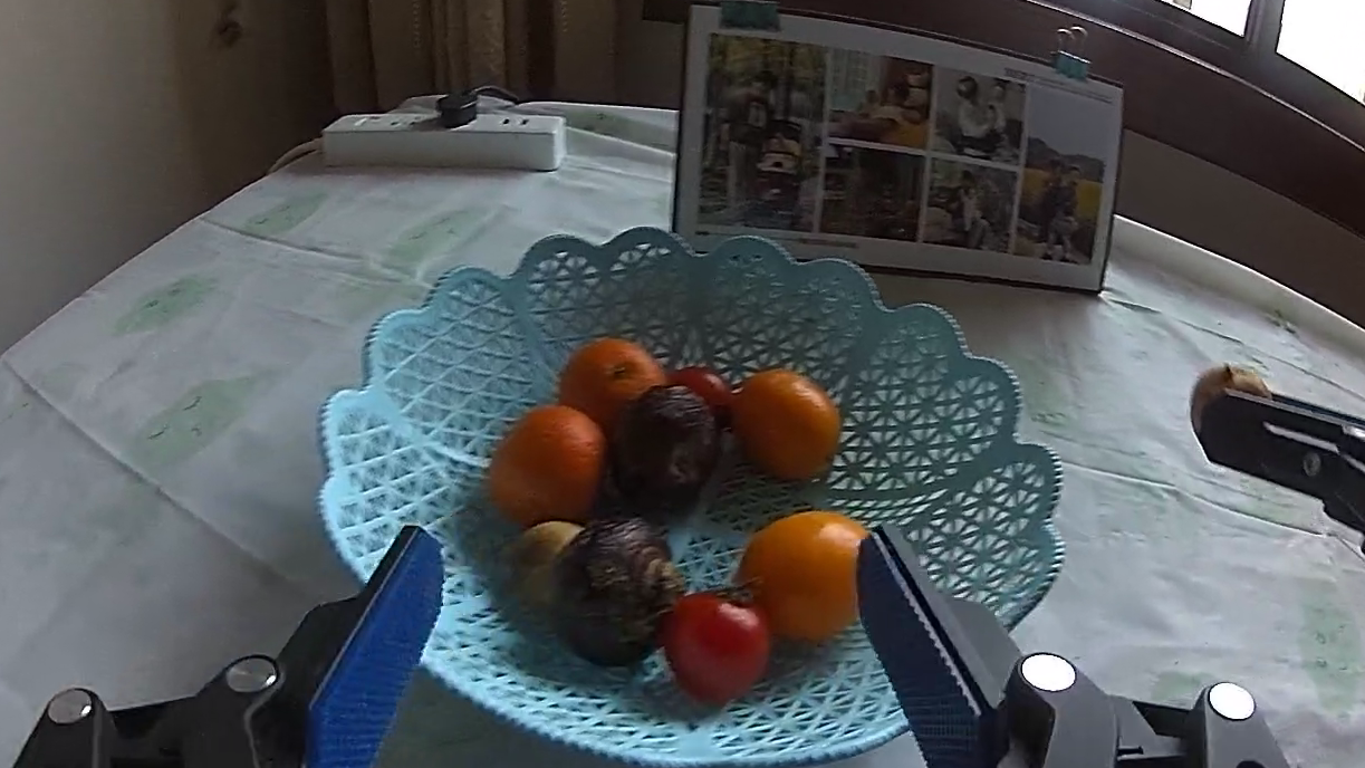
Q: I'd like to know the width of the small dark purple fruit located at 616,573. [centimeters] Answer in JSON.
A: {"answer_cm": 3.1}
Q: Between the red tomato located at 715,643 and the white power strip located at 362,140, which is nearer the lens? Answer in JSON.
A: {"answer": "red tomato"}
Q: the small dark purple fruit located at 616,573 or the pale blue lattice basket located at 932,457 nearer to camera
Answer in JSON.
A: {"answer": "small dark purple fruit"}
